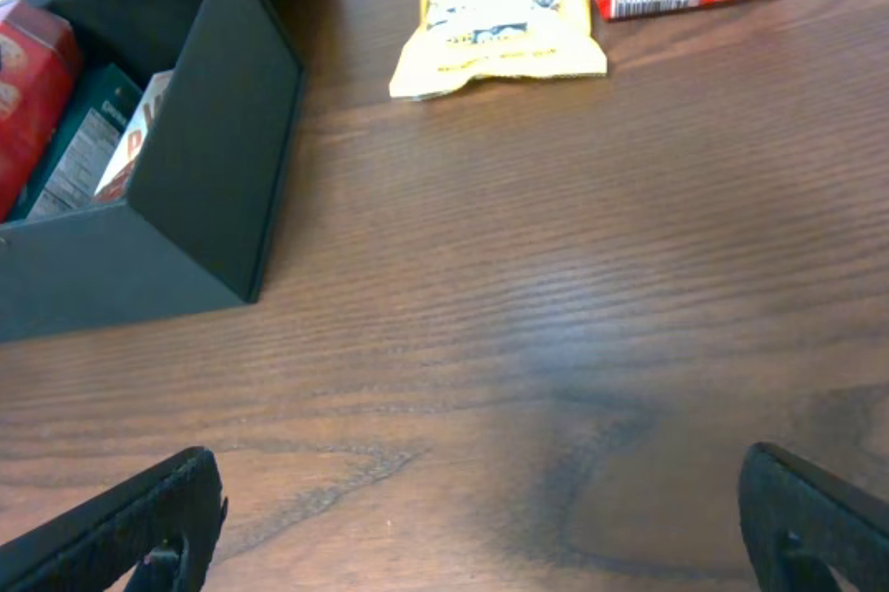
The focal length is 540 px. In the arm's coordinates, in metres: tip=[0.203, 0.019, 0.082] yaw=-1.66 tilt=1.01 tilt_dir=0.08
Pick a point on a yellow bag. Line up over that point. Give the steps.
Yellow bag: at (500, 38)
Where the gripper would land: (545, 552)
Error right in the picture ≈ -0.004 m
Error up in the picture ≈ 0.234 m
Picture right, in the arm's axes = (cos(yaw), sin(yaw)) = (cos(-1.66), sin(-1.66)) = (-0.089, -0.996)
Picture up, in the arm's axes = (-sin(yaw), cos(yaw)) = (0.996, -0.089)
Move = error right × picture right + error up × picture up = -0.004 × (-0.089, -0.996) + 0.234 × (0.996, -0.089) = (0.233, -0.017) m
New position = tip + move = (0.203, 0.019) + (0.233, -0.017) = (0.436, 0.002) m
Length of the move = √(0.233² + (-0.017)²) = 0.234 m
Lined up to begin with (within 0.02 m)? 0.234 ≥ 0.02, so no
